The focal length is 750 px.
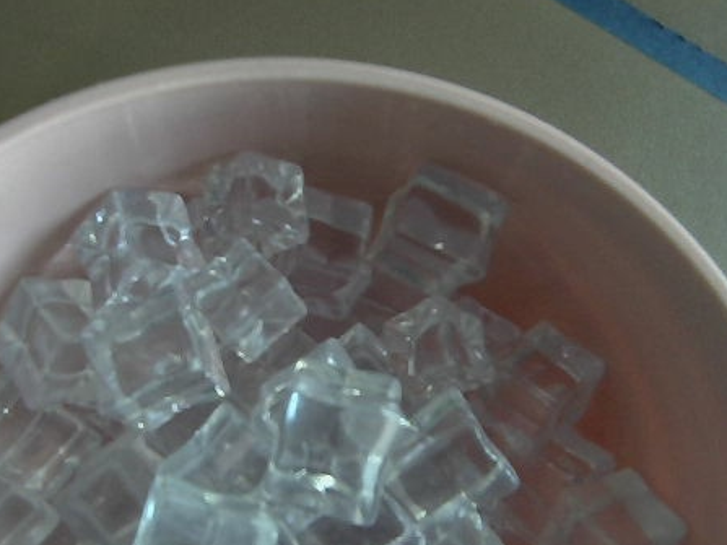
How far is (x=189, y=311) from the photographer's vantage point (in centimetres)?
16.6

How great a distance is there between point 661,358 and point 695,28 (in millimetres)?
122

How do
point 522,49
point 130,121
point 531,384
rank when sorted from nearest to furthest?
point 130,121 < point 531,384 < point 522,49

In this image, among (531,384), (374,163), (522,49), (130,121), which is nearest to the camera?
(130,121)

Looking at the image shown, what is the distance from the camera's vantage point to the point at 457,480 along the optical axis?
0.552 feet

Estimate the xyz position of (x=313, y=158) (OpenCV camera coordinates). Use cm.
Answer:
(-1.1, -2.5, 16.6)

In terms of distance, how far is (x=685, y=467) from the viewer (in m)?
0.170

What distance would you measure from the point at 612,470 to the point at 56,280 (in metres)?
0.140

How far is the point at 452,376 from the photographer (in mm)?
177

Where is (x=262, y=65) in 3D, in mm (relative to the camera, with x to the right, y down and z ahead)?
(-17, -34, 125)

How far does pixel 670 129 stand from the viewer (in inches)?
9.35

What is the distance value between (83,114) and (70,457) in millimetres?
88

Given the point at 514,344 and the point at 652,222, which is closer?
the point at 652,222

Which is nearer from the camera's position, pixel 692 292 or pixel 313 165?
pixel 692 292

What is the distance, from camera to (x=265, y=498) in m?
0.148

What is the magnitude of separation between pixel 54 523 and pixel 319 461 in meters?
0.073

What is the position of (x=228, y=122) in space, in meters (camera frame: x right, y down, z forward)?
(-0.026, -0.029, 0.143)

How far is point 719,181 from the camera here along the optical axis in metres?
0.240

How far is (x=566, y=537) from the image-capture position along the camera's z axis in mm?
179

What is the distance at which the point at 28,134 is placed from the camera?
121 mm

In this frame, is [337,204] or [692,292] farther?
[337,204]

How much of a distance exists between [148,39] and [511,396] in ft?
0.465

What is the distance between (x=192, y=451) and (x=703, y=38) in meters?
0.192
